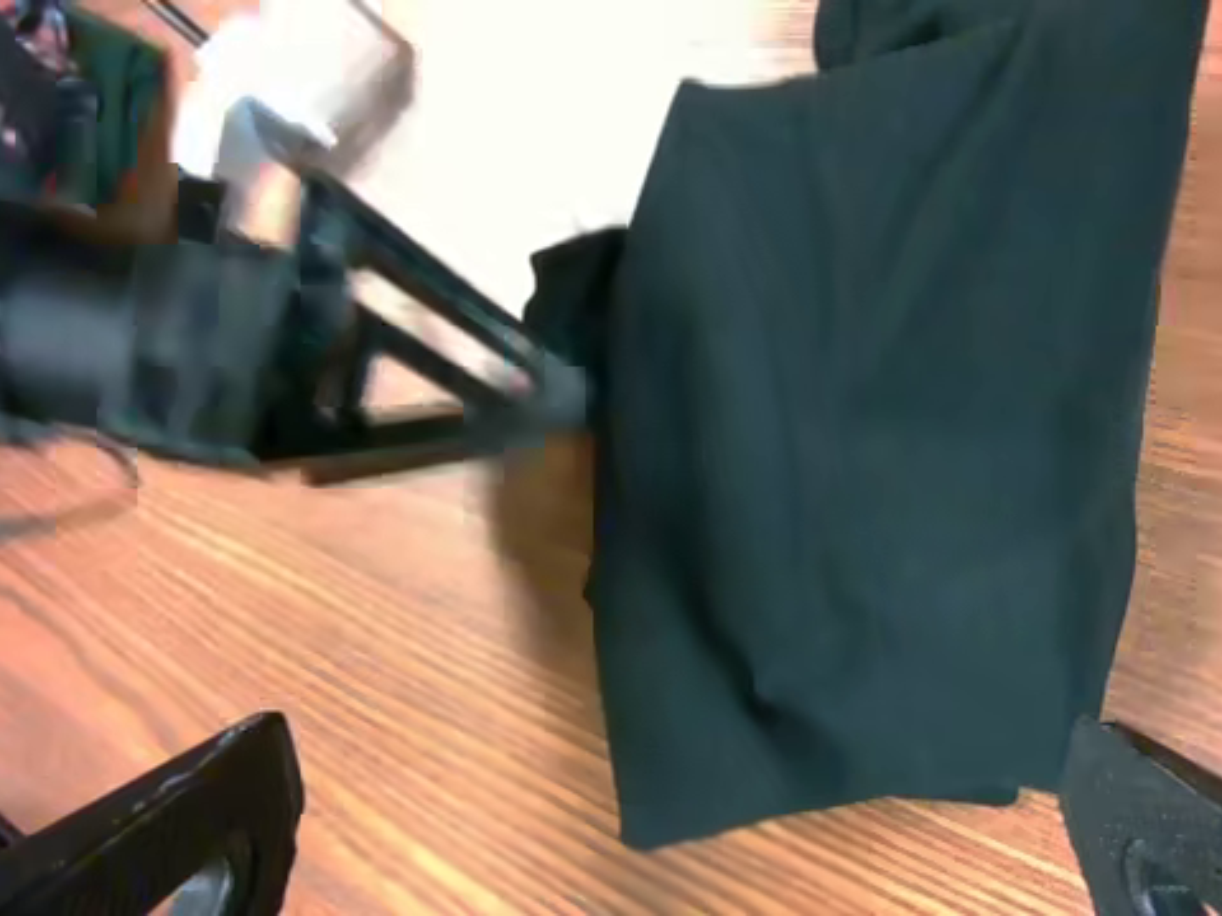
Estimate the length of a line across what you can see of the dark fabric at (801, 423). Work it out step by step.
Real size: about 17.6 cm
Endpoints: (596, 423), (1139, 423)
Size in pixels = 1139 - 596 = 543 px
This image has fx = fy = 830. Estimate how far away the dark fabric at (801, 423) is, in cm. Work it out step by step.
Distance = focal length * real size / size in pixels = 830 * 17.6 / 543 = 26.9 cm
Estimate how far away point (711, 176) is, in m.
0.279
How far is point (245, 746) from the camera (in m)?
0.083
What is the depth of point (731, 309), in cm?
26.9
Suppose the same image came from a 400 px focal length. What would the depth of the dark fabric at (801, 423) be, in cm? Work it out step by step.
Distance = focal length * real size / size in pixels = 400 * 17.6 / 543 = 13.0 cm
